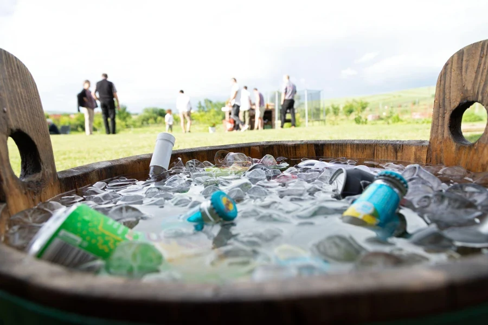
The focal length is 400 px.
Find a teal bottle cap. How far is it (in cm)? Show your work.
Location: (224, 206)
Endpoints: (214, 192), (233, 219)
Span in the image = √((233 − 214)² + (219 − 192)²) = 33 px
Actual span ≈ 3.3 cm
Distance from the camera = focal length × actual span ÷ span in the image = 400 × 3.3 ÷ 33 = 40.0 cm
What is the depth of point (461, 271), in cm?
28.9
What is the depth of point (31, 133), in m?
0.465
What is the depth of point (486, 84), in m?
0.491
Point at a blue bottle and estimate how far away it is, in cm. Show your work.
Location: (379, 202)
Endpoints: (358, 225), (403, 177)
Span in the image = √((403 − 358)² + (225 − 177)²) = 66 px
Actual span ≈ 6.3 cm
Distance from the camera = focal length × actual span ÷ span in the image = 400 × 6.3 ÷ 66 = 38.2 cm
